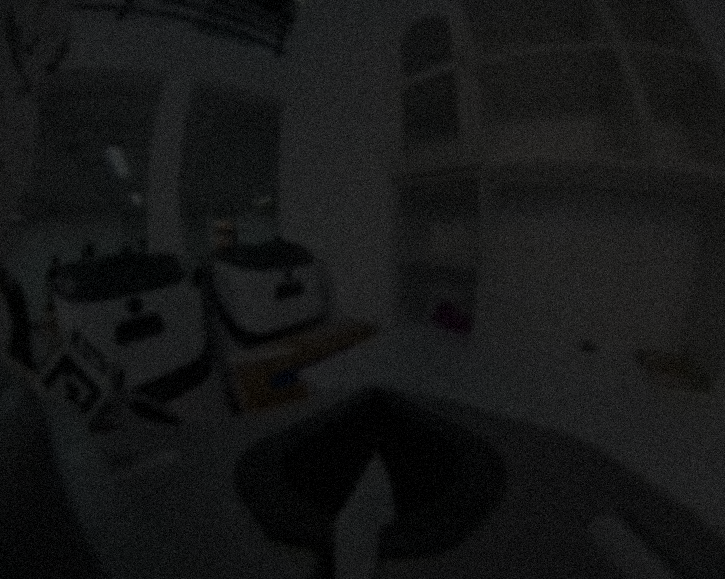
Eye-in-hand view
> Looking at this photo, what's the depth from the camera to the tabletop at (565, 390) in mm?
343 millimetres
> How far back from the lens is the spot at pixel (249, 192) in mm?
4635 millimetres
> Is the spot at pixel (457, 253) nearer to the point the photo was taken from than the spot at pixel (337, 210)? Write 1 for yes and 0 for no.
1
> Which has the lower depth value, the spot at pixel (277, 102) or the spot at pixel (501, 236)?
the spot at pixel (501, 236)
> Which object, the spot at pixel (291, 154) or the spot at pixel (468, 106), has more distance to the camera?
the spot at pixel (291, 154)
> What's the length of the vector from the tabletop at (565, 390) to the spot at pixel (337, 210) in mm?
1221 millimetres
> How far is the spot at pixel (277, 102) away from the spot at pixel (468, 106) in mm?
1931 millimetres
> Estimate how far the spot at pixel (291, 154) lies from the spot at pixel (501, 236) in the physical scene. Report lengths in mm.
1555 millimetres
